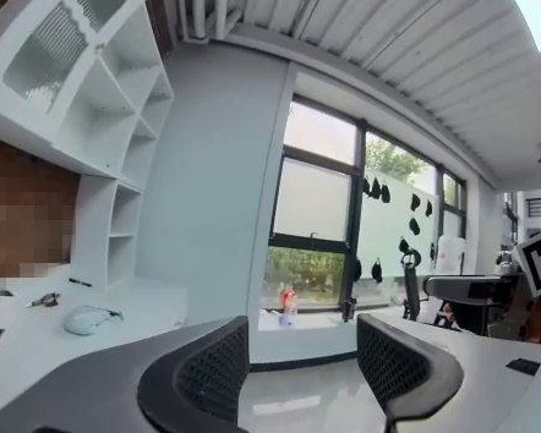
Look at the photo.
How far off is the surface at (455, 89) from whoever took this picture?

Somewhere near 122.5 cm.

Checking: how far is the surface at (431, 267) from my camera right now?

209.4 cm from the camera.

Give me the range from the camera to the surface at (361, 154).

186.5 cm.

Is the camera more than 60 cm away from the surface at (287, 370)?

yes

